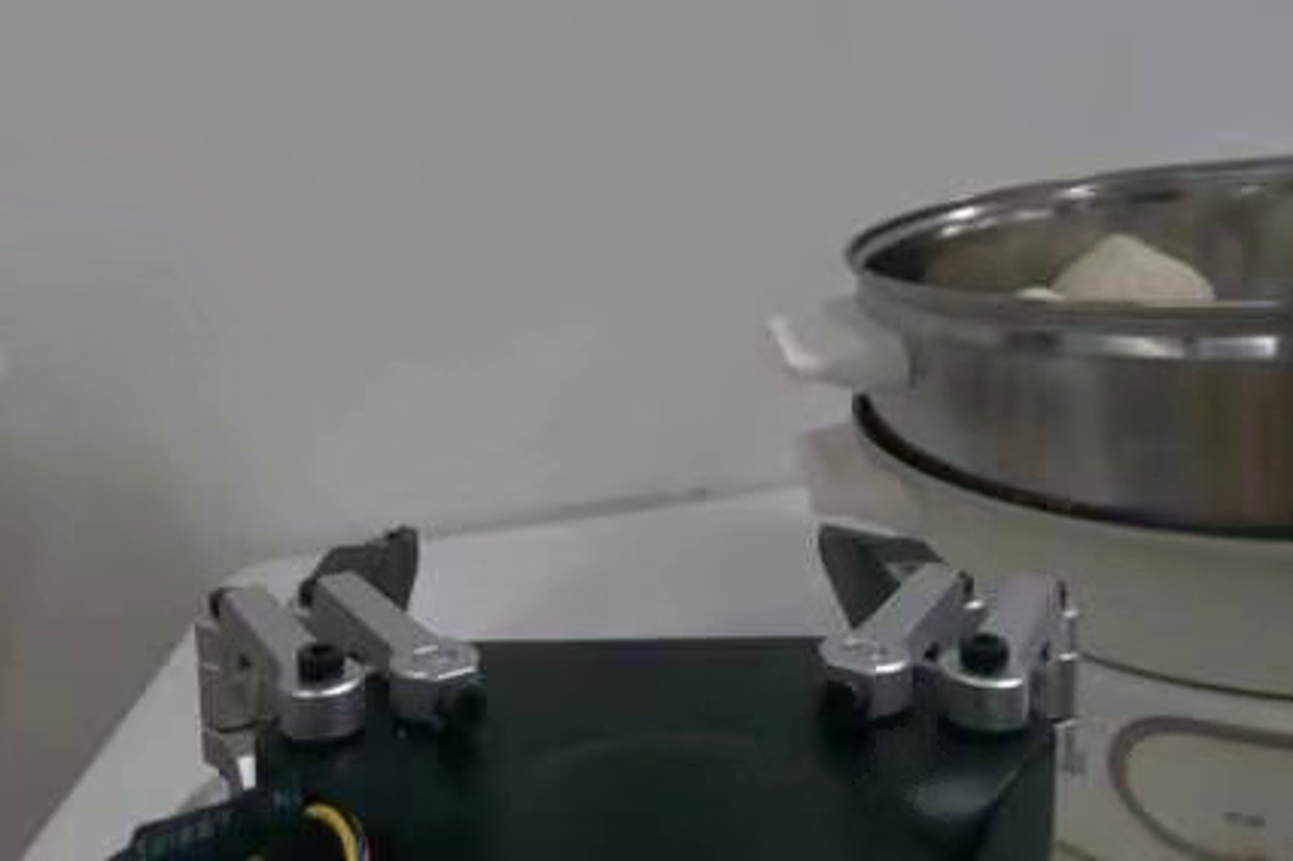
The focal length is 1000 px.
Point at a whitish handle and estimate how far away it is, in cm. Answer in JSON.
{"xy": [841, 348], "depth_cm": 39.3}
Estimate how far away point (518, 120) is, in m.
0.699
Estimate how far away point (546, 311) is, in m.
0.728
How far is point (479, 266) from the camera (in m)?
0.721
